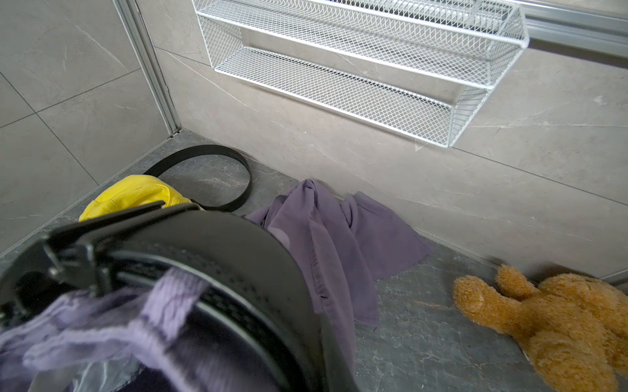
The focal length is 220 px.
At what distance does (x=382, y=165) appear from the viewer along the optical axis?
1.651 ft

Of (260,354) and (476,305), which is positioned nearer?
(260,354)

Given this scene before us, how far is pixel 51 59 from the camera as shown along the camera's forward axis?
0.470m

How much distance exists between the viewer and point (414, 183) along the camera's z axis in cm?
49.3

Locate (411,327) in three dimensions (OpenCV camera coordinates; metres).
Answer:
(0.213, 0.240, 0.429)

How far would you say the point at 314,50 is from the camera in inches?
16.29

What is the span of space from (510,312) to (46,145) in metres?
1.019

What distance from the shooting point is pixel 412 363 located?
394 millimetres

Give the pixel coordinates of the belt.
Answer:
[238,258]

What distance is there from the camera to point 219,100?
24.00 inches

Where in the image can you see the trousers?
(333, 237)

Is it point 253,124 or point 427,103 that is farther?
point 253,124

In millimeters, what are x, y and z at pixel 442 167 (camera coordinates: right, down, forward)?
(282, -55, 442)

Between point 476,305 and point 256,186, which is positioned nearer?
point 476,305

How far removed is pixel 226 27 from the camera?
1.321ft

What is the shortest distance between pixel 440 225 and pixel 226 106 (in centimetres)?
62.5

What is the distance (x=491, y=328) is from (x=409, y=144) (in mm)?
382

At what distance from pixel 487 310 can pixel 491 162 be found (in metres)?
0.247

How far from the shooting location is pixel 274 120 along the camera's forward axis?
1.851 feet
